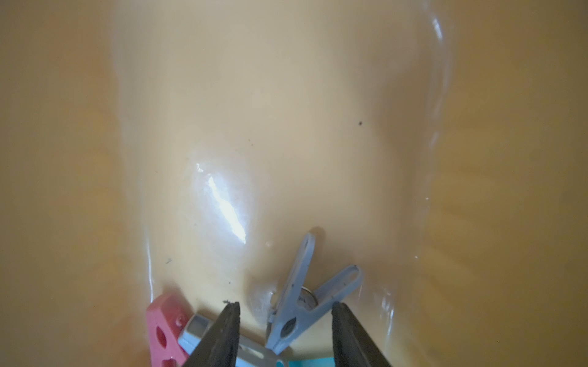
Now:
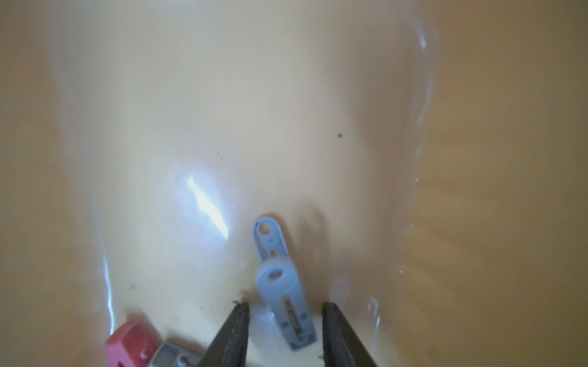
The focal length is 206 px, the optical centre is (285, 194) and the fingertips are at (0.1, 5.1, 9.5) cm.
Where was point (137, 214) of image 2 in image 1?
[176, 195]
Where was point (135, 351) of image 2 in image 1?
[171, 319]
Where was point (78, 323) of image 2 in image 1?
[124, 290]
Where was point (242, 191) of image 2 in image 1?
[268, 178]
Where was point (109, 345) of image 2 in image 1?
[150, 310]
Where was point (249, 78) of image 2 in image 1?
[276, 72]
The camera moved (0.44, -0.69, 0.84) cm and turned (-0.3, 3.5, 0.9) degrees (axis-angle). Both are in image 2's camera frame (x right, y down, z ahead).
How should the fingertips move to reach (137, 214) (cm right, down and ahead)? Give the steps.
In image 1: (176, 195)
Lens distortion: small
Corrected for the turn = (176, 195) rotated by (0.3, -3.5, -0.9) degrees = (159, 196)
Shift in x = 159 − 137 = 22 px
Pixels from centre = 159 − 285 = -126 px
Depth = (focal length × move right − pixels from centre × move ahead) / shift = (206 × 0.44 − (-126) × 0.84) / 22 = (90.64 − (-105.84)) / 22 = 196.48 / 22 = 8.9 cm
Right of the camera = (x − centre x) × depth / focal length = (137 − 285) × 8.9 / 206 = -6.4 cm
Down from the camera = (y − centre y) × depth / focal length = (214 − 194) × 8.9 / 206 = 0.9 cm
From the fingertips = (right, down, depth) − fingertips = (-6.4, 0.9, 8.9) − (0.1, 5.1, 9.5) = (-6.5, -4.2, -0.6) cm
Is that point where the fingertips would close? no
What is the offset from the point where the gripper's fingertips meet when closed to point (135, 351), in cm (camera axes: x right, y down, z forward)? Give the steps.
In image 1: (171, 319)
Lens distortion: small
Corrected for the turn = (171, 319) rotated by (0.3, -3.5, -0.9) degrees = (156, 324)
Shift in y = 324 − 351 = -27 px
Pixels from centre = 324 − 194 = 130 px
Depth = (focal length × move down − pixels from centre × move ahead) / shift = (206 × (-0.69) − 130 × 0.84) / (-27) = (-142.14 − 109.2) / (-27) = -251.34 / (-27) = 9.3 cm
Right of the camera ≈ -6.8 cm
Down from the camera ≈ 6.6 cm
From the fingertips = (right, down, depth) − fingertips = (-6.8, 6.6, 9.3) − (0.1, 5.1, 9.5) = (-6.9, 1.5, -0.2) cm
Is that point where the fingertips would close? no
